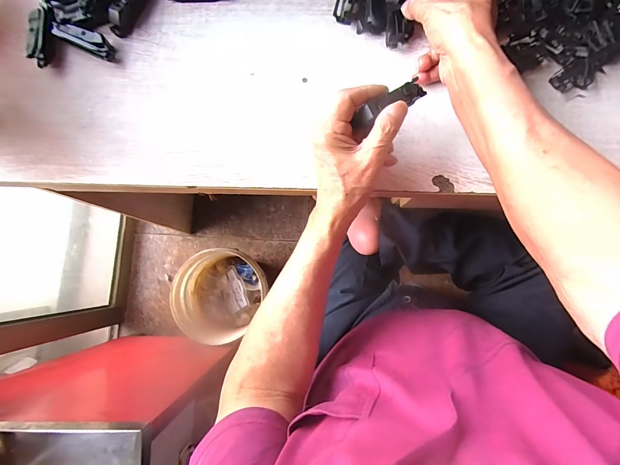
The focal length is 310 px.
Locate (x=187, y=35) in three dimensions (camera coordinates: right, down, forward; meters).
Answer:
(-0.155, -0.249, 0.395)

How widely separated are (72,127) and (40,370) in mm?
795

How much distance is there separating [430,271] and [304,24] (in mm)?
428

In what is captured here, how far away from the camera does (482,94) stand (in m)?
0.284

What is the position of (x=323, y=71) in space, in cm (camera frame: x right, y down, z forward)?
(1.7, -19.8, 38.6)

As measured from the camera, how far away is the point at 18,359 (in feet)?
3.355

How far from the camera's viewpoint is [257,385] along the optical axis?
12.78 inches

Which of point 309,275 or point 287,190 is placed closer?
point 309,275

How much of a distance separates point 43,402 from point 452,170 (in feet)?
3.852

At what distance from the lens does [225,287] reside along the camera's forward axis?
1037 mm

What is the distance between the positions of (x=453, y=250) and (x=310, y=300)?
0.324 metres

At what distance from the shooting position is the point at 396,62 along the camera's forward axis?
380 mm

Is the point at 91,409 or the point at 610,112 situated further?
the point at 91,409

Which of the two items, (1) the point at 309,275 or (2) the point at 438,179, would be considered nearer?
(1) the point at 309,275

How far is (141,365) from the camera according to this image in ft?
3.768

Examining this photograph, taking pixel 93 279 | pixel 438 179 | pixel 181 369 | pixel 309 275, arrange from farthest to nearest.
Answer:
pixel 181 369 > pixel 93 279 > pixel 438 179 > pixel 309 275

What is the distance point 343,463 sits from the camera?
0.212m

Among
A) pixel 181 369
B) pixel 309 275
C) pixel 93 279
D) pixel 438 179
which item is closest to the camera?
pixel 309 275

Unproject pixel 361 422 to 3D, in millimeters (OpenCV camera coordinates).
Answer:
(42, 154, 253)

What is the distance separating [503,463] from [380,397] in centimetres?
11.2

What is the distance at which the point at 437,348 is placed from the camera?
0.323 meters

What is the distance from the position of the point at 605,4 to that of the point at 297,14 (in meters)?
0.358

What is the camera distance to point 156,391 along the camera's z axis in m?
1.242
